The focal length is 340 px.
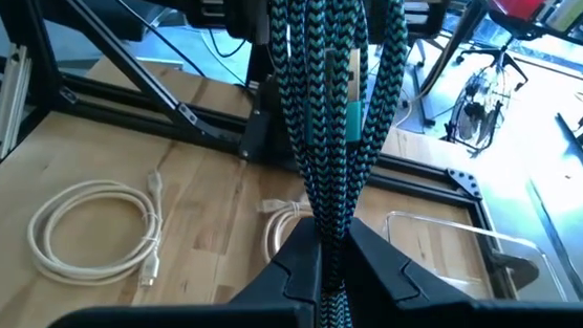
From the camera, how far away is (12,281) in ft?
1.218

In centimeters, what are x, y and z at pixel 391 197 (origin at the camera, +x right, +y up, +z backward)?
(17.8, -5.9, -59.4)

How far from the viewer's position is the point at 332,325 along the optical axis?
0.310 ft

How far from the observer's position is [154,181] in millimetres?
499

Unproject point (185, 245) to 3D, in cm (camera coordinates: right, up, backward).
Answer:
(-13.9, -10.7, -44.5)

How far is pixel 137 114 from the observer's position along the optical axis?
564 millimetres

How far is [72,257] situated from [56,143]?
0.196 m

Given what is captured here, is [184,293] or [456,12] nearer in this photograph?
[184,293]

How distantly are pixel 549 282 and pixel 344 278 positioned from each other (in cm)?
56.3

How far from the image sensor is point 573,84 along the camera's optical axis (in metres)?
3.576

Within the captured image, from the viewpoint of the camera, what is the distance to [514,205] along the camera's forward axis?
2048 mm

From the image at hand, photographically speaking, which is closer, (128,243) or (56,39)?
(128,243)

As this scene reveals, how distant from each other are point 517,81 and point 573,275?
2.234 metres

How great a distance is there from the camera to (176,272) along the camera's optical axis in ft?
1.374

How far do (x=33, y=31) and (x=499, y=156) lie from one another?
2.670 meters

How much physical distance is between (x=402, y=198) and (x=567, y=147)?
300.6cm

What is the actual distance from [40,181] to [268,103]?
332 millimetres

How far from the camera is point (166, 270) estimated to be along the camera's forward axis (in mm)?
418

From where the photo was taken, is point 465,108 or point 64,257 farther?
point 465,108

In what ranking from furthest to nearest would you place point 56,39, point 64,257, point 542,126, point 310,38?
point 542,126
point 56,39
point 64,257
point 310,38

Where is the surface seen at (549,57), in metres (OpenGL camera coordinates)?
(2.785, 1.153, -3.565)

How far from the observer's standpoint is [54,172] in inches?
18.59

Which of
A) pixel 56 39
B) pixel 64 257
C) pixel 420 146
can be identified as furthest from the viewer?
pixel 420 146
